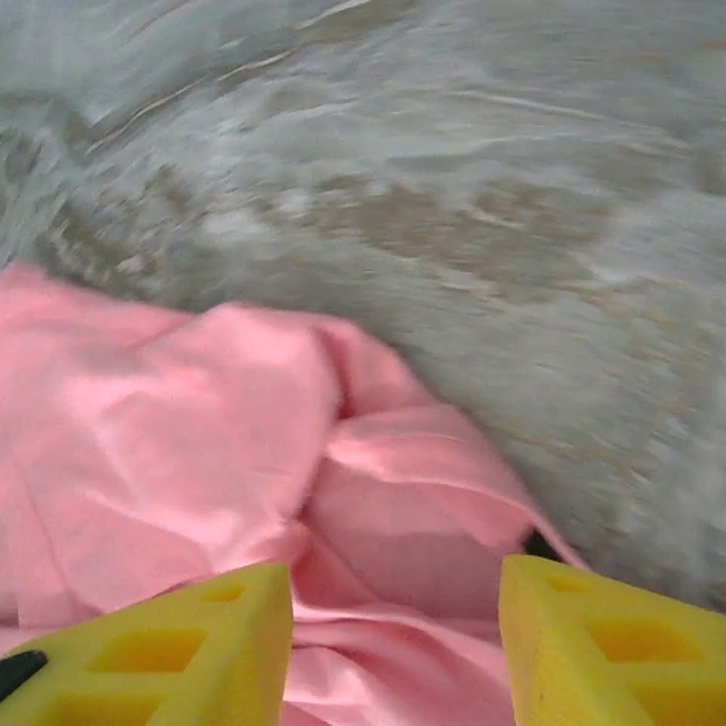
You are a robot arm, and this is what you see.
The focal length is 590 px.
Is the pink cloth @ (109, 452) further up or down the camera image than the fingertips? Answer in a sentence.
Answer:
The pink cloth @ (109, 452) is further up in the camera image.
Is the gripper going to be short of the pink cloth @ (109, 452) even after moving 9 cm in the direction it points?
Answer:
yes
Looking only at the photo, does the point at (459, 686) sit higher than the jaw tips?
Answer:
No.
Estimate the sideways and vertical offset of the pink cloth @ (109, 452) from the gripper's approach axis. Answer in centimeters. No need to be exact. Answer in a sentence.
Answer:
To center the pink cloth @ (109, 452) on the tool axis, the gripper moves 12 cm left and 7 cm down.
